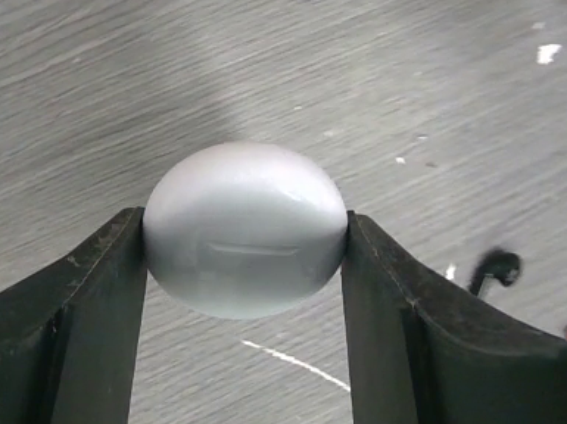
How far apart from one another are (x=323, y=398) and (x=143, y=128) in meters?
0.141

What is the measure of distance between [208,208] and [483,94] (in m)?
0.172

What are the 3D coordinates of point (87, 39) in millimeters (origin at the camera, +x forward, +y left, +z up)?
(207, 73, 64)

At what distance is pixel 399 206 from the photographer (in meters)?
0.253

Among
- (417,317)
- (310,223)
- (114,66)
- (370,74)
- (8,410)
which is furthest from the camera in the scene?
(370,74)

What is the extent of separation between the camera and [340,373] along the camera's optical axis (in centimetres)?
26.2

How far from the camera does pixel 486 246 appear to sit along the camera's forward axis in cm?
26.8

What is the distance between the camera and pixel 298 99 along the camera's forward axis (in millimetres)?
232

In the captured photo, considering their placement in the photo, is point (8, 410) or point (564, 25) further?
point (564, 25)

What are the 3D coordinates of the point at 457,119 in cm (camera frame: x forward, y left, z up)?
(25.2, -7.5, 4.0)

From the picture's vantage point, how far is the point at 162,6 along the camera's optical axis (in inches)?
8.32

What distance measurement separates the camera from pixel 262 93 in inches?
8.97

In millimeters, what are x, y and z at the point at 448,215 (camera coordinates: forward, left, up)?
(260, -72, -1)

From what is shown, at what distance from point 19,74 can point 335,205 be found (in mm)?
139

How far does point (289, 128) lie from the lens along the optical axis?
234 mm

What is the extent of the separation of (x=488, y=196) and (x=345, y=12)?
104mm

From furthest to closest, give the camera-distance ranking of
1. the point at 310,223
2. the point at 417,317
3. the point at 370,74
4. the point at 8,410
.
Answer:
1. the point at 370,74
2. the point at 310,223
3. the point at 417,317
4. the point at 8,410

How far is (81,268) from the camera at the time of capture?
0.101m

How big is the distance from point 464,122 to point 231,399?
6.10 inches

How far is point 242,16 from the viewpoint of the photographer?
0.220 m

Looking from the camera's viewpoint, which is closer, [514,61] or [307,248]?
[307,248]

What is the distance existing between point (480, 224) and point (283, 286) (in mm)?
157
